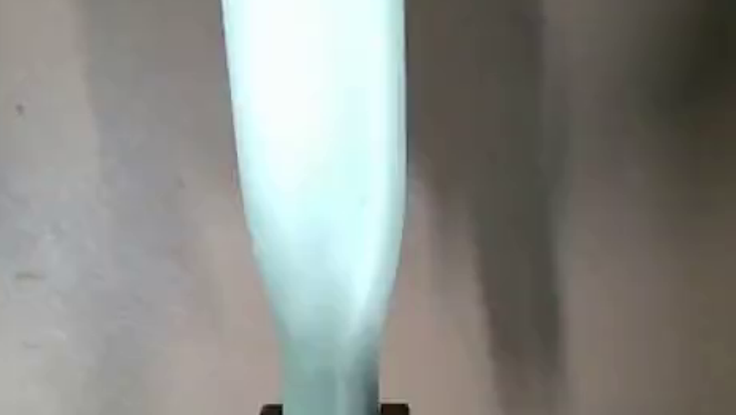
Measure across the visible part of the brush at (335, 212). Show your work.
Real size ≈ 3.0 cm
Edges: (245, 214), (403, 211)
Apparent size = √((403 - 245)² + (214 - 211)²) = 158 px
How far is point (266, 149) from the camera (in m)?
0.108
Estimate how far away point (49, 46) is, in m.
0.218
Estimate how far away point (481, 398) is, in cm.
25.6
